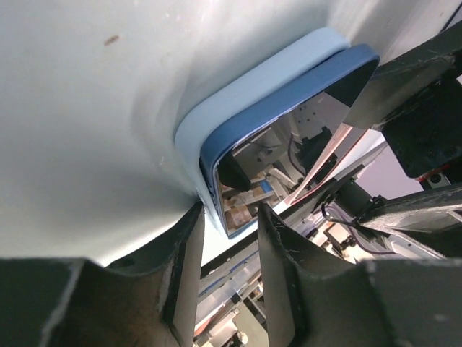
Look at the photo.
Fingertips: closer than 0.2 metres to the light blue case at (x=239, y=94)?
Yes.

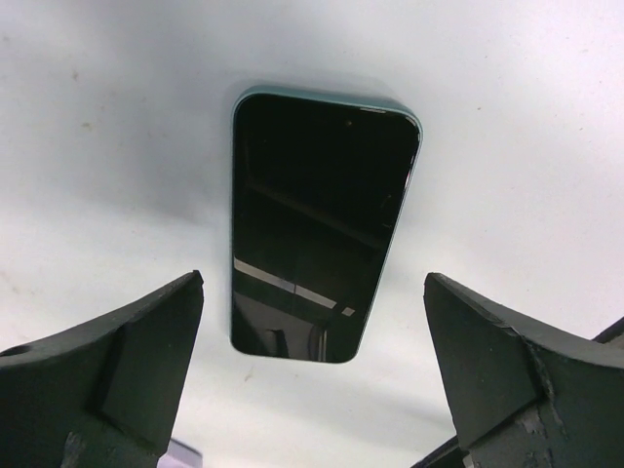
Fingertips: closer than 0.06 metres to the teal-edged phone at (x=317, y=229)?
Yes.

